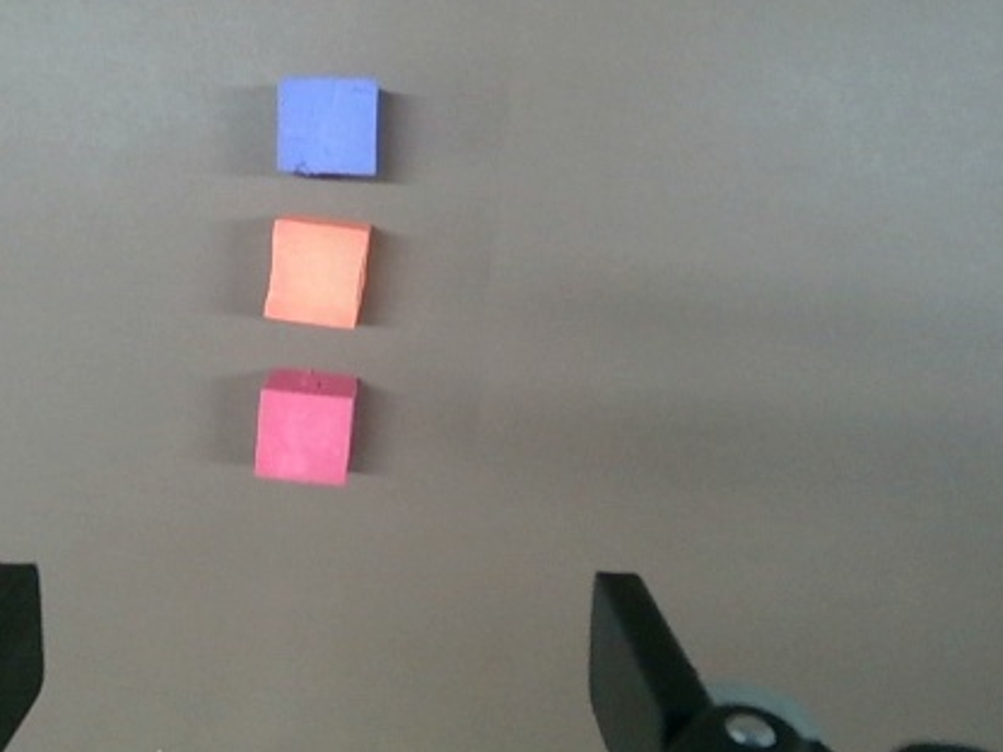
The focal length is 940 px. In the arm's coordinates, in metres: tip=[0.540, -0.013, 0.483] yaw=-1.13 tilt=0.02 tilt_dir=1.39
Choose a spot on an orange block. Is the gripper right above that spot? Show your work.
Orange block: at (317, 256)
Spot straight below the gripper: (376, 310)
Gap right in the picture ≈ -0.035 m
Gap up in the picture ≈ 0.041 m
Picture right, in the arm's axes = (cos(yaw), sin(yaw)) = (cos(-1.13), sin(-1.13)) = (0.427, -0.904)
Picture up, in the arm's axes = (-sin(yaw), cos(yaw)) = (0.904, 0.427)
Move = gap right × picture right + gap up × picture up = -0.035 × (0.427, -0.904) + 0.041 × (0.904, 0.427) = (0.022, 0.049) m
Target = tip + move = (0.540, -0.013) + (0.022, 0.049) = (0.562, 0.036) m
Distance to move = √(0.022² + 0.049²) = 0.054 m
Lined up (within 0.02 m)? 0.054 ≥ 0.02, so no
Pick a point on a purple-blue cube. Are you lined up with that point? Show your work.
Purple-blue cube: at (329, 116)
Spot straight below the gripper: (376, 310)
Gap right in the picture ≈ -0.025 m
Gap up in the picture ≈ 0.128 m
Picture right, in the arm's axes = (cos(yaw), sin(yaw)) = (cos(-1.13), sin(-1.13)) = (0.427, -0.904)
Picture up, in the arm's axes = (-sin(yaw), cos(yaw)) = (0.904, 0.427)
Move = gap right × picture right + gap up × picture up = -0.025 × (0.427, -0.904) + 0.128 × (0.904, 0.427) = (0.105, 0.077) m
Target = tip + move = (0.540, -0.013) + (0.105, 0.077) = (0.645, 0.064) m
Distance to move = √(0.105² + 0.077²) = 0.130 m
Lined up (within 0.02 m)? 0.130 ≥ 0.02, so no
